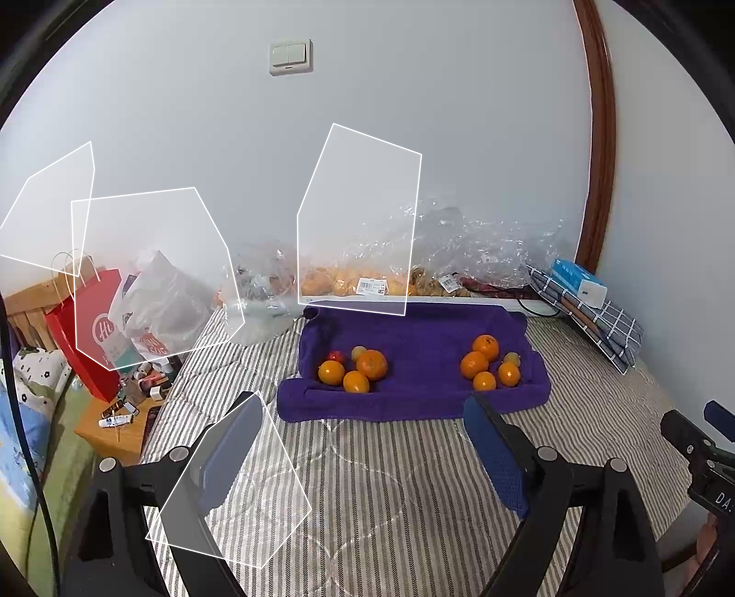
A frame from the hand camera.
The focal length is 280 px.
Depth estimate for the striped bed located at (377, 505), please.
9.2 inches.
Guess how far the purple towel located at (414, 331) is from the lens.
18.5 inches.
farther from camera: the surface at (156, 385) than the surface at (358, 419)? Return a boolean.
True
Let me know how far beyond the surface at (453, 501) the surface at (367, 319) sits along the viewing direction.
9.8 inches.
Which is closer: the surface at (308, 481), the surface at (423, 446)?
The surface at (308, 481).
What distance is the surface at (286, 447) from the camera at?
11.5 inches.
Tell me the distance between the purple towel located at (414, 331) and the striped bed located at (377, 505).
11.7 inches.
